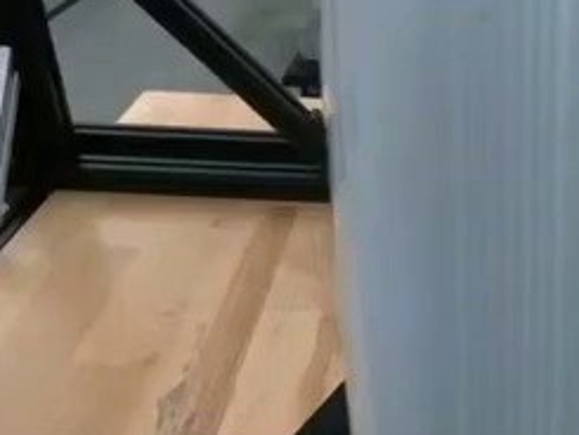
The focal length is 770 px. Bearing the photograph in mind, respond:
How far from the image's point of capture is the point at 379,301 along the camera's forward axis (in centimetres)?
5.7

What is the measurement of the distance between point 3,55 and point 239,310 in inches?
9.51

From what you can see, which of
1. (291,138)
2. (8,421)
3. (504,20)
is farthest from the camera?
(291,138)

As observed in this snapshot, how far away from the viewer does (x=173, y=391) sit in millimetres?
410

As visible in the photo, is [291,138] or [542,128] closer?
[542,128]

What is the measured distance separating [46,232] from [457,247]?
0.532 metres

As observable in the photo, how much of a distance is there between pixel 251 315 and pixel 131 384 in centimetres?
8.0

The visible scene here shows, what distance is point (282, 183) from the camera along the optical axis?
56.9 centimetres

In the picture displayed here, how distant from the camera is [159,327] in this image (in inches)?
17.95

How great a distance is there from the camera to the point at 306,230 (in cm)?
53.7

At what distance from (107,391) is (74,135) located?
25.0 centimetres

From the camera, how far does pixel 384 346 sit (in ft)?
0.188

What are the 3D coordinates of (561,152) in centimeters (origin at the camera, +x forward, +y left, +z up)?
(4.9, -1.8, 0.4)

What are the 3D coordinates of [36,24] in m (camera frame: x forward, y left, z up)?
(0.550, 0.163, 0.126)

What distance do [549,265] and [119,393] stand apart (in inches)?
15.20

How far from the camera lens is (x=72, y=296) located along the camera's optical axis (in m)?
0.490

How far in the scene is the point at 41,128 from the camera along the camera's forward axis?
579 millimetres

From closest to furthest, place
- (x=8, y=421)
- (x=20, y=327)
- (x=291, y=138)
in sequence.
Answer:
(x=8, y=421), (x=20, y=327), (x=291, y=138)

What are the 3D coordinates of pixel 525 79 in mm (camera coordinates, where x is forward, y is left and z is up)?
(49, -16, 9)

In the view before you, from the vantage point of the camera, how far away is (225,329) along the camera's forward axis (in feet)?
1.480

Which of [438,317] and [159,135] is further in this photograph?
[159,135]

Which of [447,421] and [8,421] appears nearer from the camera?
[447,421]

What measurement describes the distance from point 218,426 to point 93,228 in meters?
0.220
